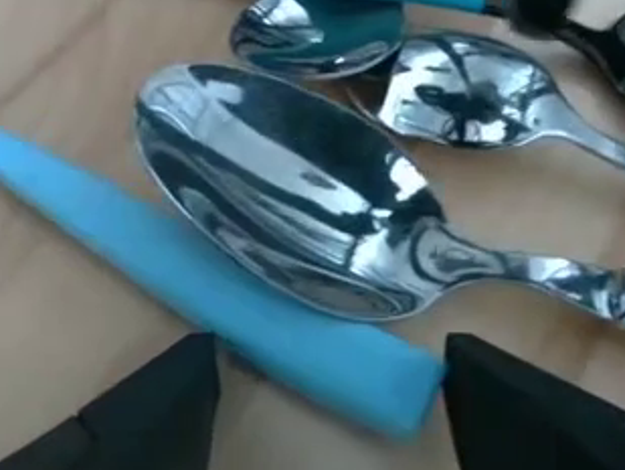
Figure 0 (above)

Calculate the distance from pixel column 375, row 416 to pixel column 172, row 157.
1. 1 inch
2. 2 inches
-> 2
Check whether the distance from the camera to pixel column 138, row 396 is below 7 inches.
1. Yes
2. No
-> 1
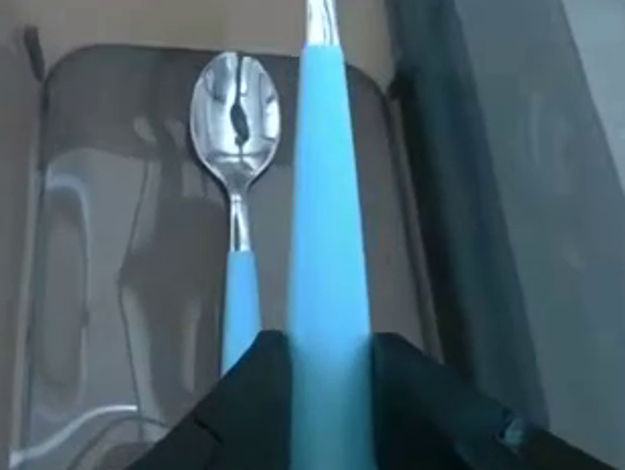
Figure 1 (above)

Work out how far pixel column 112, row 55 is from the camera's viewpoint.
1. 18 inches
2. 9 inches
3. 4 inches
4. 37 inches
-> 2
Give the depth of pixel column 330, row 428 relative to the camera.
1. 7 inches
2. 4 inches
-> 2
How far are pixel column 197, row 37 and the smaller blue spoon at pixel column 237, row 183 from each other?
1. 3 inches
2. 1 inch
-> 1
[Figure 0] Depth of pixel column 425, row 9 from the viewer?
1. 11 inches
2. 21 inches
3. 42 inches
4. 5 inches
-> 4
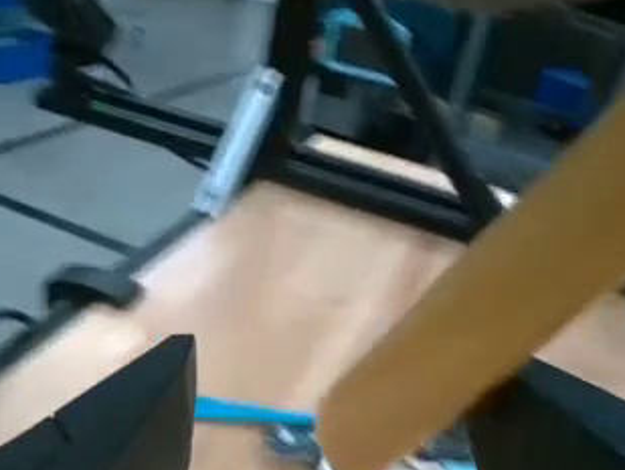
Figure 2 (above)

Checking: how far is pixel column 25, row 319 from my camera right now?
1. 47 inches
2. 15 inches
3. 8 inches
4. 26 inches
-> 2
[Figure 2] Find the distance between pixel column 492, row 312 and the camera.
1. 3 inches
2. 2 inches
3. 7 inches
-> 1
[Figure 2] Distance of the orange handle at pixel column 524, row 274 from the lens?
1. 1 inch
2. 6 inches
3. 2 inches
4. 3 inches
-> 4
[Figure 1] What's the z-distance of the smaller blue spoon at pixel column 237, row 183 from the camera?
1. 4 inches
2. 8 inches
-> 2
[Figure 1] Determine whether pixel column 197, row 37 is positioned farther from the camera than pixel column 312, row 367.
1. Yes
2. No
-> 1
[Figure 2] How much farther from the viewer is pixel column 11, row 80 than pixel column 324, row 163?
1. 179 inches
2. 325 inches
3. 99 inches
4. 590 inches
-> 3
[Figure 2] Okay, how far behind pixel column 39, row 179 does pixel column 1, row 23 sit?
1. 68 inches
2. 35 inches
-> 2
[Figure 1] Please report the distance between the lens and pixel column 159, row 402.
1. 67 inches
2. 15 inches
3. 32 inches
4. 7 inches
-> 4
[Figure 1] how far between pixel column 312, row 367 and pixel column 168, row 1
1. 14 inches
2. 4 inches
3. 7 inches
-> 3
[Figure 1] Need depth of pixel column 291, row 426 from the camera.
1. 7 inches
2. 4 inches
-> 2
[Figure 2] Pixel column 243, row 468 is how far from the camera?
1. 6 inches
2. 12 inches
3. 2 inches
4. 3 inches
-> 2
